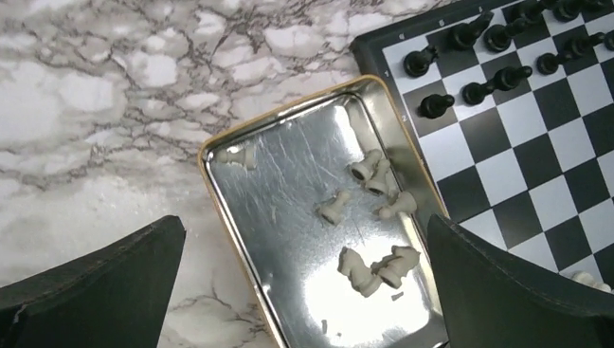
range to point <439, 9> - 27.7cm
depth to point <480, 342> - 9.8cm
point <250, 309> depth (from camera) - 26.7cm
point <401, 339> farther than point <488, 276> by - 18.5cm
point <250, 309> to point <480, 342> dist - 19.2cm
